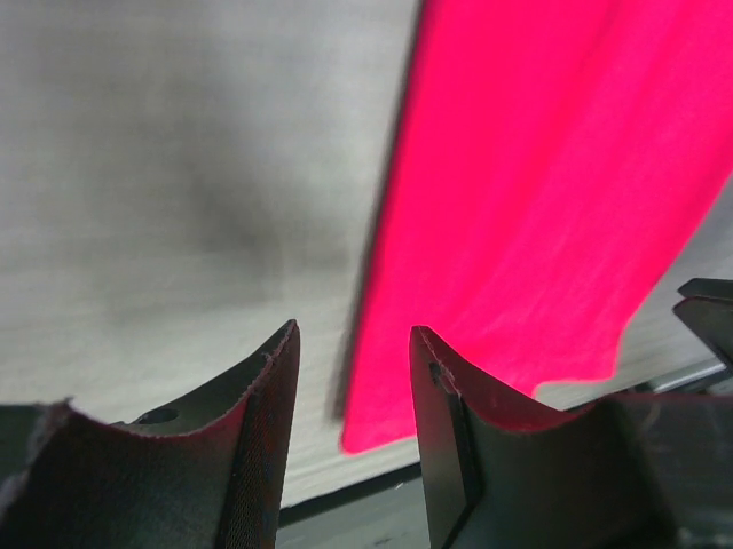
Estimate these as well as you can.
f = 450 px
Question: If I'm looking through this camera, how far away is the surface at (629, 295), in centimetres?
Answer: 26.2

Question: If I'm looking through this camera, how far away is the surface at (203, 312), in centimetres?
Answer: 15.0

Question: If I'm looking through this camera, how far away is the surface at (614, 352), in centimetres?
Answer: 28.9

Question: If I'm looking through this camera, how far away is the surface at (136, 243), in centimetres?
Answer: 12.8

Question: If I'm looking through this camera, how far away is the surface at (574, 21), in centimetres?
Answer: 14.5

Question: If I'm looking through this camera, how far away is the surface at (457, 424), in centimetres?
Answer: 7.7

